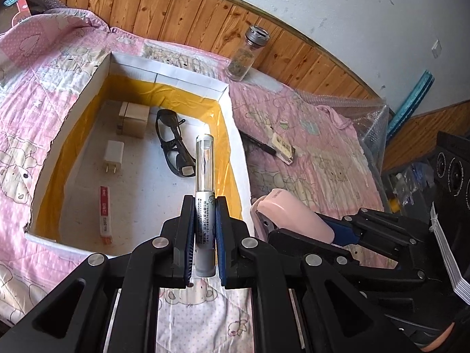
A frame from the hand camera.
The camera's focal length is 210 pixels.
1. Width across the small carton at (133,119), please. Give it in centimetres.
5 centimetres
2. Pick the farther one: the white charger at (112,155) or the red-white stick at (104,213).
the white charger
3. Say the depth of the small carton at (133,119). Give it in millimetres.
337 millimetres
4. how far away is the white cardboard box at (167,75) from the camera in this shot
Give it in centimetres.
35 centimetres
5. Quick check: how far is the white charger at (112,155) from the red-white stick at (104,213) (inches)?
4 inches
